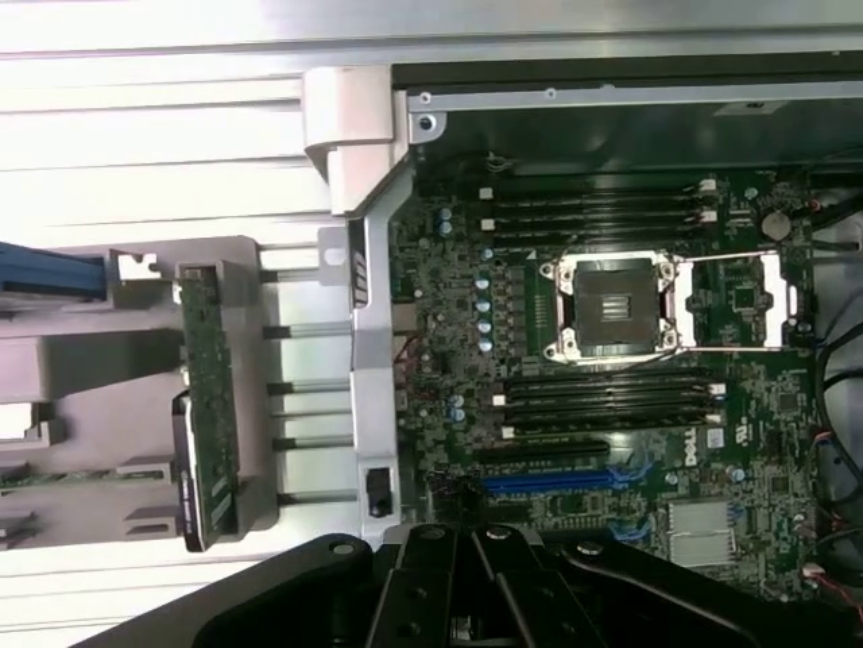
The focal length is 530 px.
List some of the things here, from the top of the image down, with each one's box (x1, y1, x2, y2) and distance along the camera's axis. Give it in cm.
- green motherboard: [390, 170, 816, 599], 35.8 cm
- blue plastic part: [0, 243, 107, 300], 26.4 cm
- blue plastic part: [481, 463, 651, 494], 36.1 cm
- blue plastic part: [609, 520, 651, 543], 36.2 cm

